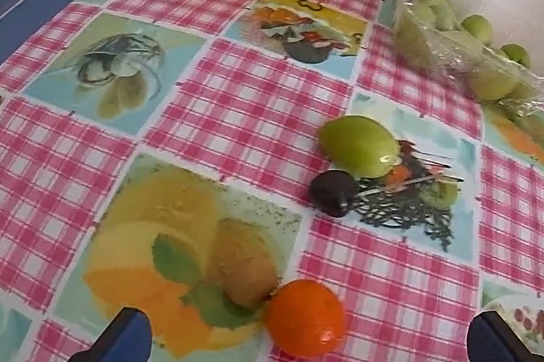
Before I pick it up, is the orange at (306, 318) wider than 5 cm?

No.

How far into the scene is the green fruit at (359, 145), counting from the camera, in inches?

About 9.5 in.

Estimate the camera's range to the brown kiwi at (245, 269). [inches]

About 7.5 in.

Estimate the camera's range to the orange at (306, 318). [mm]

About 174 mm.

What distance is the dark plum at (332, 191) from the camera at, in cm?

About 22.8 cm.

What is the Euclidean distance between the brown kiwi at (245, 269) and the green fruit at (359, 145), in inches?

About 4.2 in.

